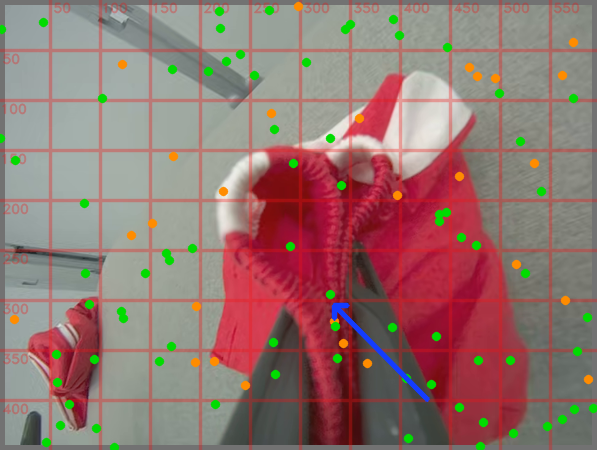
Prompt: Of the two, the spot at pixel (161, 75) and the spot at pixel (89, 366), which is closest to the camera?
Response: the spot at pixel (89, 366)

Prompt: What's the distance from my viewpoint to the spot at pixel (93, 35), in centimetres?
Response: 56 centimetres

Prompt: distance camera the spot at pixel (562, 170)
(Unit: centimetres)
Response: 13 centimetres

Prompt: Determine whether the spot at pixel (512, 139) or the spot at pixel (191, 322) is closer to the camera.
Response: the spot at pixel (512, 139)

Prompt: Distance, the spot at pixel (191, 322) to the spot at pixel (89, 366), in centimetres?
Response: 31 centimetres

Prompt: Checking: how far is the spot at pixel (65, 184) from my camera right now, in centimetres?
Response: 92 centimetres

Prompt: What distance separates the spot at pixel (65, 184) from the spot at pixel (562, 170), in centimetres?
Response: 113 centimetres

